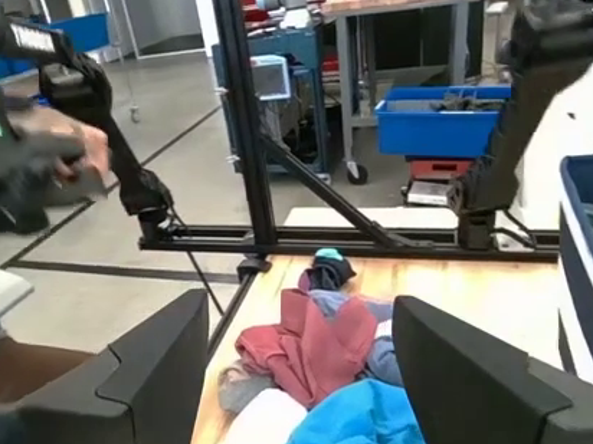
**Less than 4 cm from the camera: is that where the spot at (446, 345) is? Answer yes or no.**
no

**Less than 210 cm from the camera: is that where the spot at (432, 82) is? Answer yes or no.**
no

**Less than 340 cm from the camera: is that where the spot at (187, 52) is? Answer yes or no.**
no

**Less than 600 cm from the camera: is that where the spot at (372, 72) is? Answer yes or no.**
yes

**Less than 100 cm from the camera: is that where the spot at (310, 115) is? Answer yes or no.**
no

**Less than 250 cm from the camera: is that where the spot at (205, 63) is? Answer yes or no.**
no

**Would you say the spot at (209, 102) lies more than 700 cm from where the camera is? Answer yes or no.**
no

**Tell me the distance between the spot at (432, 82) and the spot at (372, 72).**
41 cm

